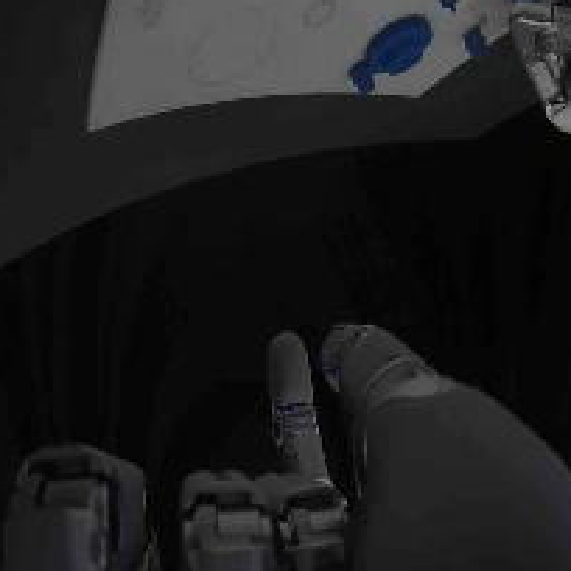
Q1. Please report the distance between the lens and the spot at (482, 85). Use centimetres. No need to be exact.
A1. 53 cm

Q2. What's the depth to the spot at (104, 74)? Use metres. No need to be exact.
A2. 0.22 m

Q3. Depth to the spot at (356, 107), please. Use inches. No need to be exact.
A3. 18 in

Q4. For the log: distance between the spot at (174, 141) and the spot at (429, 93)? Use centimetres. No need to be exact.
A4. 35 cm

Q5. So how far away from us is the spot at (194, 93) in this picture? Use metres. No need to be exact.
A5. 0.29 m

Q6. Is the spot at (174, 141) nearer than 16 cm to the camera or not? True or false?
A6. false

